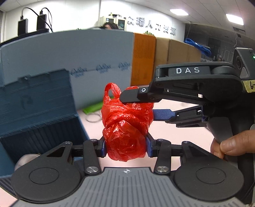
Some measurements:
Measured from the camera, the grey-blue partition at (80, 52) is 310 mm away.
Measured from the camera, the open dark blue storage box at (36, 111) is 181 mm away.
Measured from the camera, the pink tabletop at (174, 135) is 318 mm away.
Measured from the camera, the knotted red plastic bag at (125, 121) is 128 mm away.
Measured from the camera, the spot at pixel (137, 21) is 3549 mm away.
